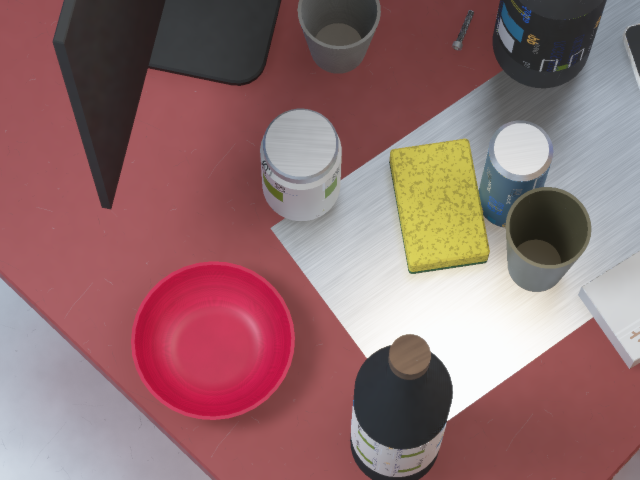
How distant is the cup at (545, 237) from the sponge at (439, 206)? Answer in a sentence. Between the sponge at (439, 206) and the cup at (545, 237), the distance is 0.3 ft.
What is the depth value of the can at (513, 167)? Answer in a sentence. The can at (513, 167) has a depth from the camera of 5.8 ft.
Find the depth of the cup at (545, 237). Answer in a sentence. From the viewpoint of this photo, the cup at (545, 237) is 6.2 ft away.
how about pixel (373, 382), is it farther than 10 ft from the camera No
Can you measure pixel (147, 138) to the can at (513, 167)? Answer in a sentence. Pixel (147, 138) and the can at (513, 167) are 1.1 ft apart.
